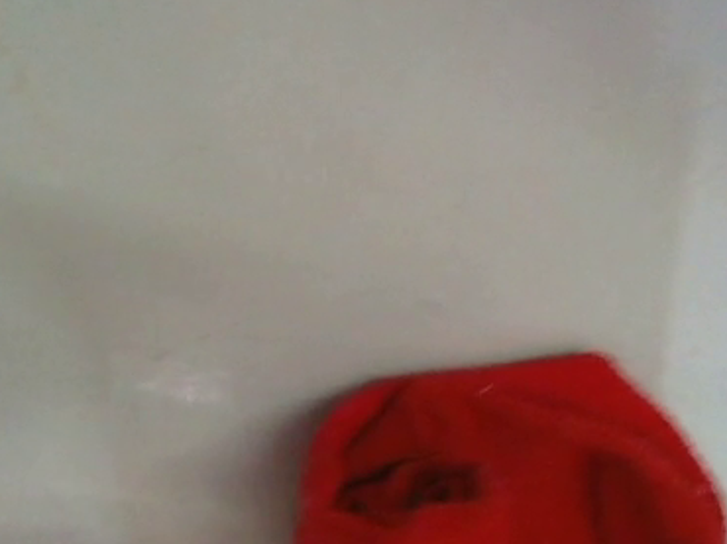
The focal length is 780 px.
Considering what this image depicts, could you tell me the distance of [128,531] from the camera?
119 millimetres

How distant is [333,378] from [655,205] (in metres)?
0.061

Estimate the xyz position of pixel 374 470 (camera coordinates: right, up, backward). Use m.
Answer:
(0.002, -0.033, -0.126)

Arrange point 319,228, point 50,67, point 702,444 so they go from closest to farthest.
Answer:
point 50,67 < point 319,228 < point 702,444

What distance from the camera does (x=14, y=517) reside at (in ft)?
0.359

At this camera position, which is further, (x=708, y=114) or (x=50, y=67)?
(x=708, y=114)

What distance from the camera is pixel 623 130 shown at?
12.6cm

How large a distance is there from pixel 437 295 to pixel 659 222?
42 millimetres

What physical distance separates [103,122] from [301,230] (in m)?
0.031

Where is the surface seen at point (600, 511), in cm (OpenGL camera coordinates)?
(4.3, -4.4, -14.4)

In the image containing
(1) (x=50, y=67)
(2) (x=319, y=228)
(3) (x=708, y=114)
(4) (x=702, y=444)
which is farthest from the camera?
(4) (x=702, y=444)

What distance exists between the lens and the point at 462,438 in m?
0.131

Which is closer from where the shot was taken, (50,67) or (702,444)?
(50,67)

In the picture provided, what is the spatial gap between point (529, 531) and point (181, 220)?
0.085 m

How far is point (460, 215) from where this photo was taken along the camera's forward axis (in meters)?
0.120

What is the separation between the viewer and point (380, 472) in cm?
12.6

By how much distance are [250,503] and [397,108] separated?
6.8 centimetres

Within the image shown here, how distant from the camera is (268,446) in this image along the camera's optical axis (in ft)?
0.404

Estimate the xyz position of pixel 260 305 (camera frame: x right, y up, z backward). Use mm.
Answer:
(-15, -5, -112)

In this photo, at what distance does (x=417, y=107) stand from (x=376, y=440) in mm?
53

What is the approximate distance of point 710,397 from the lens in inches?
6.42

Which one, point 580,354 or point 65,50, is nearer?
point 65,50

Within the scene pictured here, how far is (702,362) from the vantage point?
157mm
